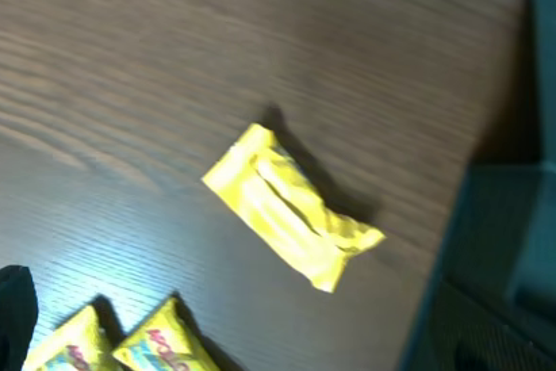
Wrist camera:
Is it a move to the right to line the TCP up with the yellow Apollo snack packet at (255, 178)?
yes
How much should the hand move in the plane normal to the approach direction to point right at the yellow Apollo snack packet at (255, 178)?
right by 1.7 centimetres, down by 8.0 centimetres
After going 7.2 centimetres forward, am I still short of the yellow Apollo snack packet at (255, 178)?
yes
